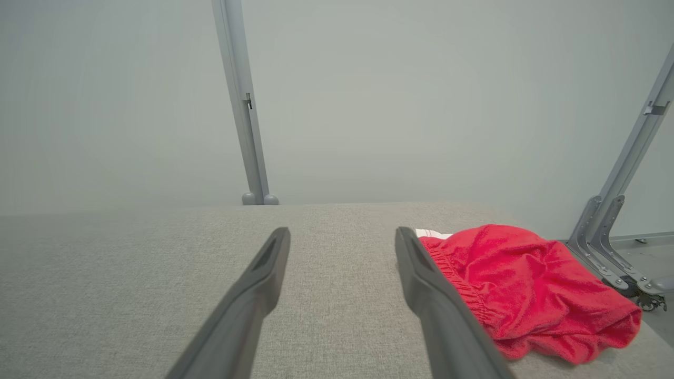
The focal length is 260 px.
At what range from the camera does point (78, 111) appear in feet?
2.020

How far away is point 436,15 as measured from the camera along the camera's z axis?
0.524 m

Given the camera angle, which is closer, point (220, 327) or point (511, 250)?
point (220, 327)

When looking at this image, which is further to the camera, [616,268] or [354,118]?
[616,268]

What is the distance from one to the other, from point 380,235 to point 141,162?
2.293ft

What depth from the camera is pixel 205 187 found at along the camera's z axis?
0.733 meters

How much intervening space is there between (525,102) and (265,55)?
2.031ft

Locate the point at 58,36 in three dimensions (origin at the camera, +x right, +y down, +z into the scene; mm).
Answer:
(-616, -389, 534)

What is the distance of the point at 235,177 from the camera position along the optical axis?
72.3 cm

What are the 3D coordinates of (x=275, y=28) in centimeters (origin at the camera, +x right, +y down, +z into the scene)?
(-12.7, -38.1, 53.6)

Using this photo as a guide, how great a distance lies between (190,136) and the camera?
660 mm

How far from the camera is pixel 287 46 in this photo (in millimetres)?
553

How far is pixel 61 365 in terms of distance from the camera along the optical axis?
182mm

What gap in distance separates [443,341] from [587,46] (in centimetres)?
82.4

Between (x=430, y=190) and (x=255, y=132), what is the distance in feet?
1.629

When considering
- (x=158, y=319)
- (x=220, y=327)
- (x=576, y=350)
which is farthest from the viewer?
(x=158, y=319)

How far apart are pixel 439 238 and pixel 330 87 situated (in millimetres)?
452

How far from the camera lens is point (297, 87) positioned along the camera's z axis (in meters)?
0.595

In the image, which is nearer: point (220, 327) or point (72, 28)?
point (220, 327)

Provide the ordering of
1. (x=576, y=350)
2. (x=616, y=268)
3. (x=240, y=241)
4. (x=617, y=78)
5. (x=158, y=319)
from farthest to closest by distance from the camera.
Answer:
(x=616, y=268)
(x=617, y=78)
(x=240, y=241)
(x=158, y=319)
(x=576, y=350)

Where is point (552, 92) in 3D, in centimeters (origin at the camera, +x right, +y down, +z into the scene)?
(51.4, -28.1, 59.8)

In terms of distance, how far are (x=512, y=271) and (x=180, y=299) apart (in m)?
0.296

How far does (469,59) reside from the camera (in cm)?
56.6
